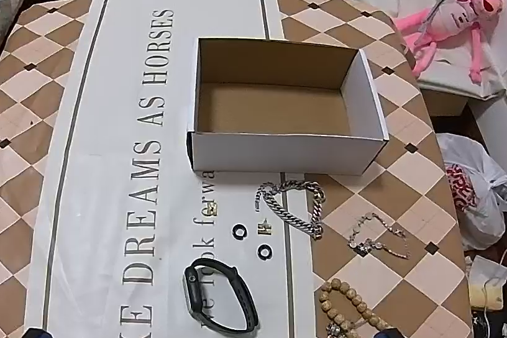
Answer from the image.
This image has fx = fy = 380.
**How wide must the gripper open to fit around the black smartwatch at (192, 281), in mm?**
53 millimeters.

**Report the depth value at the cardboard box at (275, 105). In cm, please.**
40 centimeters.

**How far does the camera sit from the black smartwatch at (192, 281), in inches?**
13 inches.

